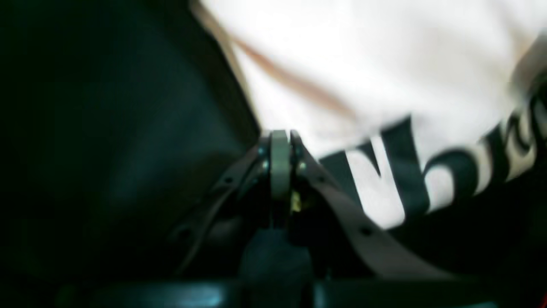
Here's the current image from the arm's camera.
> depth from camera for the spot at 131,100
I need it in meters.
0.14
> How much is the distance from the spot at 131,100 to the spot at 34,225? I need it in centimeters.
11
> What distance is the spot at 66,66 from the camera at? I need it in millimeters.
139
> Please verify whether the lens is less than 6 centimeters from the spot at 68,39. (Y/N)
N
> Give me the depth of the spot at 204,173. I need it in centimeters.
15
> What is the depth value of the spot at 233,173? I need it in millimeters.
90
